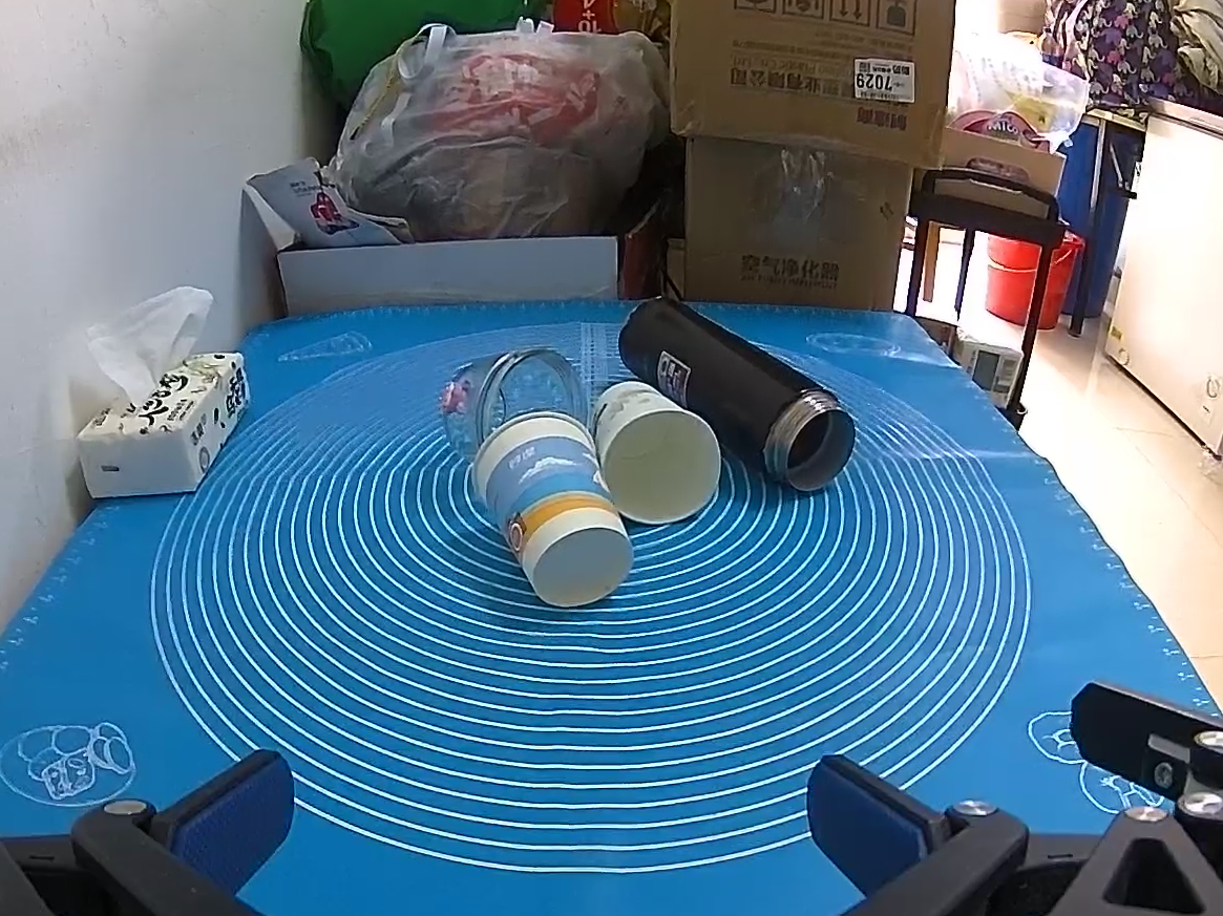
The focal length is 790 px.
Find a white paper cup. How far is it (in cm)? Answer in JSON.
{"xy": [538, 482], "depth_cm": 37.8}
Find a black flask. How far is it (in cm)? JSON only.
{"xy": [771, 416], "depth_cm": 43.8}
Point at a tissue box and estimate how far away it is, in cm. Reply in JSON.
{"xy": [159, 444], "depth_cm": 46.2}
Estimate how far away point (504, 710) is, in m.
0.335
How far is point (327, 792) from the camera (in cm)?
29.9
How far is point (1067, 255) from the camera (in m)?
1.872
